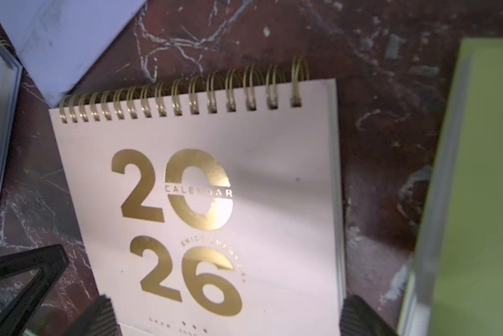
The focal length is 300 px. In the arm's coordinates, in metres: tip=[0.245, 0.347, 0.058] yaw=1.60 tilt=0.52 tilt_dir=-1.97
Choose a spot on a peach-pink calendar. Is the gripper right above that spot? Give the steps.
Peach-pink calendar: pixel (267, 202)
Going straight down, the gripper lands at: (265, 251)
Error right in the picture ≈ 0.000 m
Error up in the picture ≈ 0.021 m
Picture right, in the arm's axes = (cos(yaw), sin(yaw)) = (cos(1.60), sin(1.60)) = (-0.029, 1.000)
Picture up, in the arm's axes = (-sin(yaw), cos(yaw)) = (-1.000, -0.029)
Move = error right × picture right + error up × picture up = 0.000 × (-0.029, 1.000) + 0.021 × (-1.000, -0.029) = (-0.021, -0.001) m
Goal = tip + move = (0.245, 0.347) + (-0.021, -0.001) = (0.224, 0.346) m
Distance to move = √((-0.021)² + (-0.001)²) = 0.021 m
Lined up (within 0.02 m)? 0.021 ≥ 0.02, so no
